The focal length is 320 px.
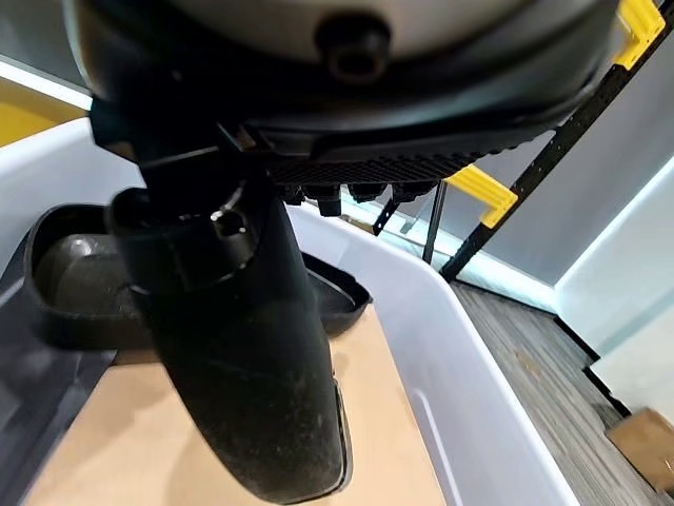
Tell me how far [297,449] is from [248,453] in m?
0.01

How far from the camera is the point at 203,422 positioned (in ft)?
0.26

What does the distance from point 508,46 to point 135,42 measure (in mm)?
53

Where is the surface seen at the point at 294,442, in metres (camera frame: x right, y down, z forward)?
(-0.011, 0.050, 0.086)

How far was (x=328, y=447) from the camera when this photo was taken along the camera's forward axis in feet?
0.31

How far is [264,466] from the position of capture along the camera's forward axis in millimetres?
89

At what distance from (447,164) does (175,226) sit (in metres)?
0.06

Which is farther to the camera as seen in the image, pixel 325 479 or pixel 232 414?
pixel 325 479

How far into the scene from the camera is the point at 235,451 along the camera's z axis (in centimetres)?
8.5

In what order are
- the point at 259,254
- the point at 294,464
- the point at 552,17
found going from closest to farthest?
1. the point at 552,17
2. the point at 259,254
3. the point at 294,464

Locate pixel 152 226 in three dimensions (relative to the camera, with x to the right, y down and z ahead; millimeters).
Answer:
(-34, -6, 60)

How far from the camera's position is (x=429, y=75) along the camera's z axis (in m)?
0.05

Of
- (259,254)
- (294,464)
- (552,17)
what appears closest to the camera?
(552,17)

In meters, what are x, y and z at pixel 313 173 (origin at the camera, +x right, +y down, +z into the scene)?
(-0.004, -0.019, 0.068)

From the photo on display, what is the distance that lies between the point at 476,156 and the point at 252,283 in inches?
2.06

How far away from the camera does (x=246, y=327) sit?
0.07 meters

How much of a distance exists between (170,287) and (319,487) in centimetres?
8.3

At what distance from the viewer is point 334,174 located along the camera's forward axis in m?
0.07

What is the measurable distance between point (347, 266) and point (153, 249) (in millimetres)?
348

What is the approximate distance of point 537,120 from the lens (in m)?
0.05

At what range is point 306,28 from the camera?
0.04 meters

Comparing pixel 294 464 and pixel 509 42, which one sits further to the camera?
pixel 294 464

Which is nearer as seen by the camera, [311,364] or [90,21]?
[90,21]
